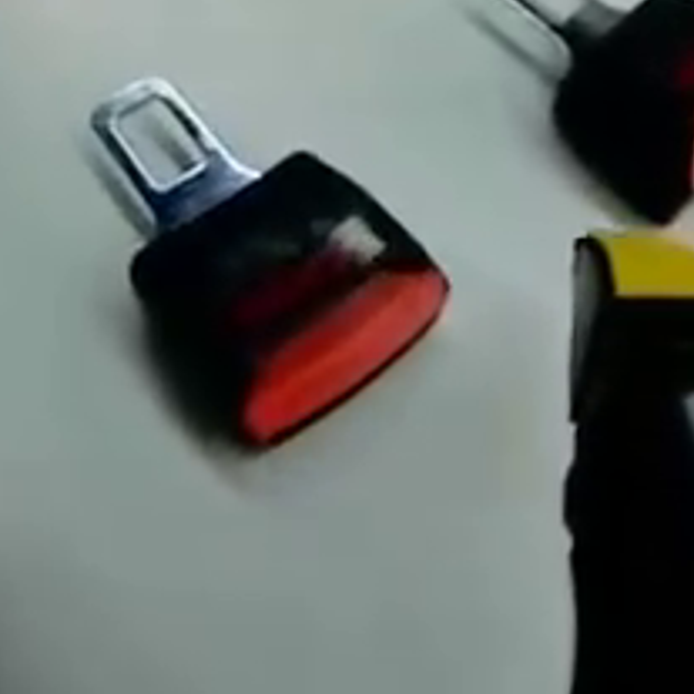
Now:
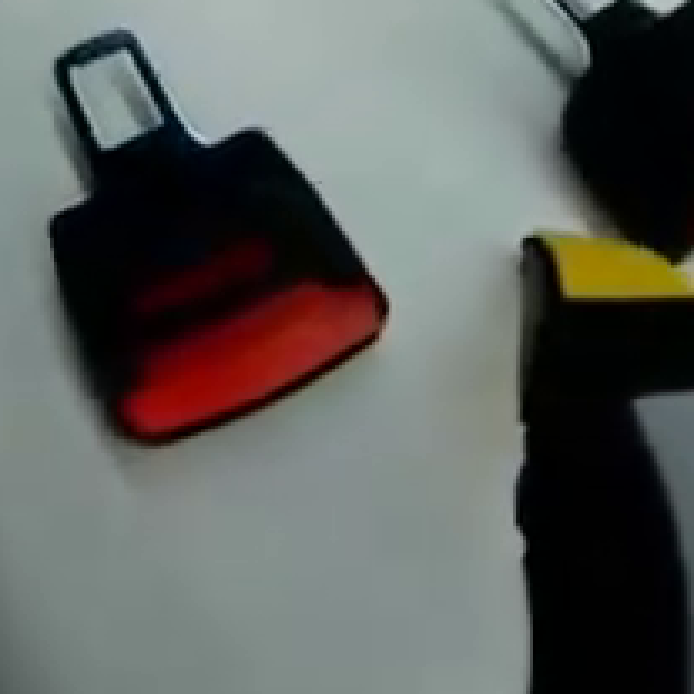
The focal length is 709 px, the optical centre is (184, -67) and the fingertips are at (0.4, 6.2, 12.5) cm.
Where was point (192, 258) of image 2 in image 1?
[278, 270]
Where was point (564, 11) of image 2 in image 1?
[541, 20]
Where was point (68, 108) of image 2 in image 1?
[114, 159]
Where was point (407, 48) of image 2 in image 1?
[402, 67]
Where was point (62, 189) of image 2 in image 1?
[121, 235]
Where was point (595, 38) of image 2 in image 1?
[572, 40]
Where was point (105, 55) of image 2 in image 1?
[138, 107]
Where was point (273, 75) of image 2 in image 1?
[290, 106]
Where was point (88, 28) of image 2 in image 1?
[115, 84]
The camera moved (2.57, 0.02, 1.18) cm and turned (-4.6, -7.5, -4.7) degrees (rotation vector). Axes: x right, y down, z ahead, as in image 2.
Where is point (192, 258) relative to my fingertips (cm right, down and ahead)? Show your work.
Match in image 1: (278, 270)
Lens distortion: noticeable, but triangulation still works here
Without the rotation = (278, 270) rotated by (4.6, 7.5, 4.7) degrees = (344, 220)
Disparity in x = 344 - 192 = 152 px
Pixels from centre = 344 - 184 = 160 px
Depth = (focal length · move right - pixels from centre · move ahead) / disparity = (709 · 2.57 - 160 · 1.18) / 152 = (1822.13 - 188.8) / 152 = 1633.33 / 152 = 10.7 cm
Right of the camera ≈ 0.1 cm
Down from the camera ≈ 5.3 cm
Offset = (right, down, depth) - fingertips = (0.1, 5.3, 10.7) - (0.4, 6.2, 12.5) = (-0.3, -0.9, -1.8) cm
Between the fingers? yes
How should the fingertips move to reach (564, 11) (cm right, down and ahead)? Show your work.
Match in image 1: (541, 20)
Lens distortion: noticeable, but triangulation still works here
Without the rotation = (541, 20) rotated by (4.6, 7.5, 4.7) degrees = (656, 2)
Disparity in x = 656 - 564 = 92 px
Pixels from centre = 656 - 184 = 472 px
Depth = (focal length · move right - pixels from centre · move ahead) / disparity = (709 · 2.57 - 472 · 1.18) / 92 = (1822.13 - 556.96) / 92 = 1265.17 / 92 = 13.8 cm
Right of the camera ≈ 8.3 cm
Down from the camera ≈ 1.7 cm
Offset = (right, down, depth) - fingertips = (8.3, 1.7, 13.8) - (0.4, 6.2, 12.5) = (7.9, -4.5, 1.3) cm
Between the fingers? no
